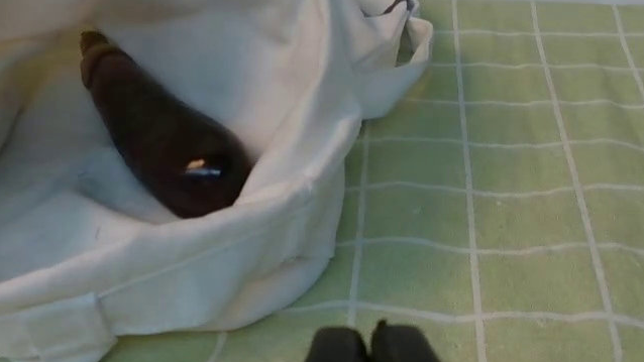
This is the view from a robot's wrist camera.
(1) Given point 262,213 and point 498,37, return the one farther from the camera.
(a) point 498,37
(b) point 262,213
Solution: a
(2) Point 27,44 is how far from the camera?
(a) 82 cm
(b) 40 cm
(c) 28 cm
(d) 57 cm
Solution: b
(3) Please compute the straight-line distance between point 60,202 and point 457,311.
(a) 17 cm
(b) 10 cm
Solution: a
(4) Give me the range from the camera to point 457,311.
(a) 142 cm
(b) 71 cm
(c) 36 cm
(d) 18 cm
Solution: c
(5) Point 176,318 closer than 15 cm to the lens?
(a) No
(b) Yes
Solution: a
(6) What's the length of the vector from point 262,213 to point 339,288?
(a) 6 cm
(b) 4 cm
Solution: a
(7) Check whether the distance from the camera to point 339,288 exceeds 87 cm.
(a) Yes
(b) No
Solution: b
